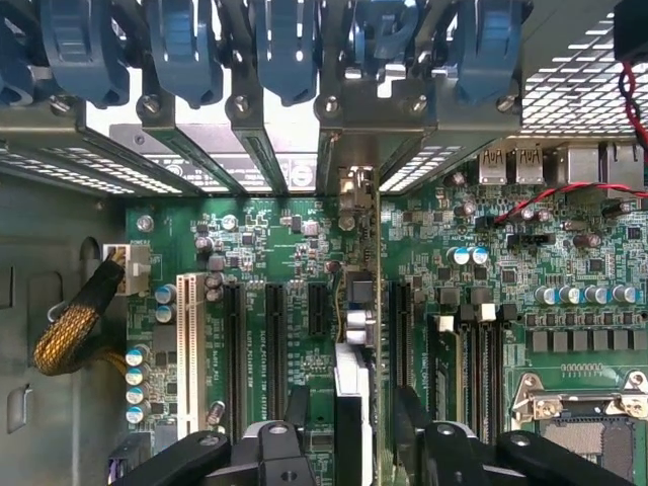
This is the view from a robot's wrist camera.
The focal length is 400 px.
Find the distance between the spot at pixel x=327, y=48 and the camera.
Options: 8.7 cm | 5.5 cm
8.7 cm
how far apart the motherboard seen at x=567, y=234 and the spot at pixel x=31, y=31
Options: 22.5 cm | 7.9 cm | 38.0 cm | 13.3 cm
22.5 cm
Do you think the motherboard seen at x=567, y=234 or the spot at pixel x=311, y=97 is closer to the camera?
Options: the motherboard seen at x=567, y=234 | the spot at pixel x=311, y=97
the spot at pixel x=311, y=97
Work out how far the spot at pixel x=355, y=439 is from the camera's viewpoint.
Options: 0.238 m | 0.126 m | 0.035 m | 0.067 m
0.126 m
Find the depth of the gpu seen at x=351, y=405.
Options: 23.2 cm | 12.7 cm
12.7 cm
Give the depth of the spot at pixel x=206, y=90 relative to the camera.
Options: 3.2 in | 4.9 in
3.2 in
